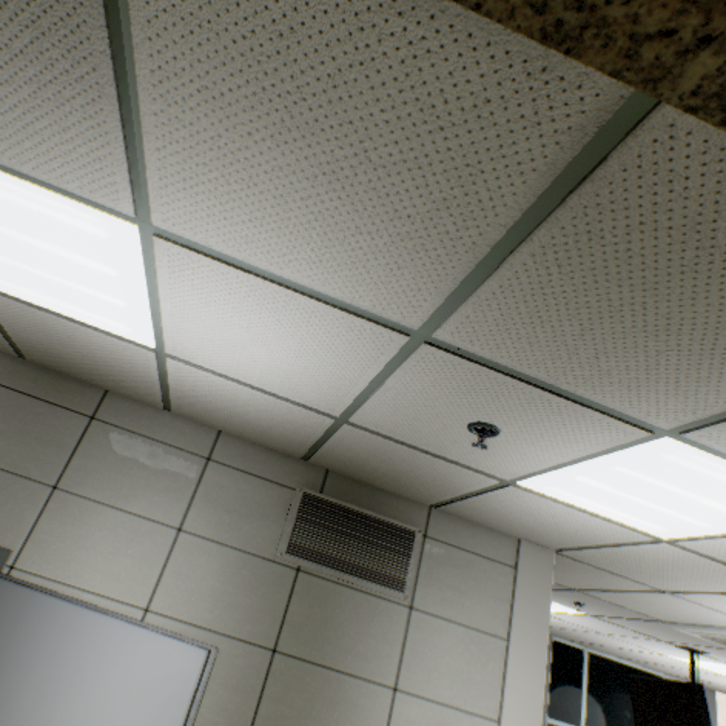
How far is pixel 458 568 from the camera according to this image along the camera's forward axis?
3544 millimetres

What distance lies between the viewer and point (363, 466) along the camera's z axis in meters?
3.21

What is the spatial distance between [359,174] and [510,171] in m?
0.34

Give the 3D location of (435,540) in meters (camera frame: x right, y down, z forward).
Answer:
(0.50, 1.28, 3.57)

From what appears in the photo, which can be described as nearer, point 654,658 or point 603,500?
point 603,500

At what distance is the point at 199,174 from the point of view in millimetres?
1330

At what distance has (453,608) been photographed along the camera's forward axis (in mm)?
3418

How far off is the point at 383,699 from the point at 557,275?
2910 mm

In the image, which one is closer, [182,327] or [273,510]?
[182,327]

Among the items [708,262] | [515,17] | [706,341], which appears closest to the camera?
[515,17]

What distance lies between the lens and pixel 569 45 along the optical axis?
2.65ft

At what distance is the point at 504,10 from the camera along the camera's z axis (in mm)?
784

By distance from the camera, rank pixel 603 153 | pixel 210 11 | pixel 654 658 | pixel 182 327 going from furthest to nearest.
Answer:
pixel 654 658 > pixel 182 327 > pixel 603 153 > pixel 210 11

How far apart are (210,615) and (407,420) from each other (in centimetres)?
179

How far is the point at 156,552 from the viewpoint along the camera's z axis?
2.95m

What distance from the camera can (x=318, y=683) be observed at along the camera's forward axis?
296 cm

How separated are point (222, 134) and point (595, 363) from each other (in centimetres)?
130

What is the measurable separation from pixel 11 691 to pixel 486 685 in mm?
2799

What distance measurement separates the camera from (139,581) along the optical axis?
2.85 metres

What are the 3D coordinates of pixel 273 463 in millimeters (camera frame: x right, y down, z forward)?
(-642, 711, 3410)

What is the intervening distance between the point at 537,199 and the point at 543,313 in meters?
0.41

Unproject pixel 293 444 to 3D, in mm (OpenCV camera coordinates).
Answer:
(-468, 542, 3198)

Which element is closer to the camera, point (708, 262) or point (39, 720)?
point (708, 262)
